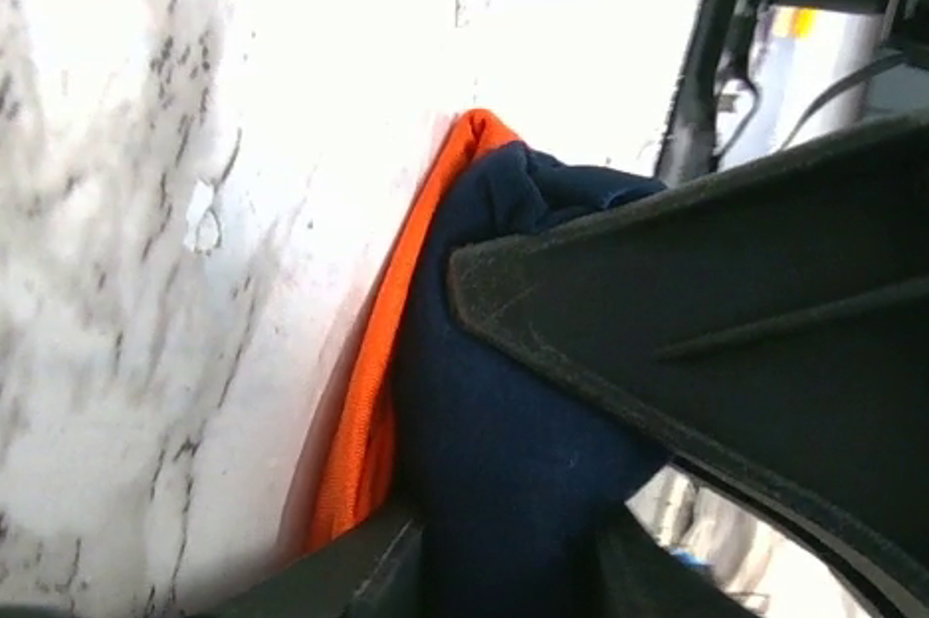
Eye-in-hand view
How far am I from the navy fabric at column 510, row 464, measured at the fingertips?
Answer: approx. 3.0 cm
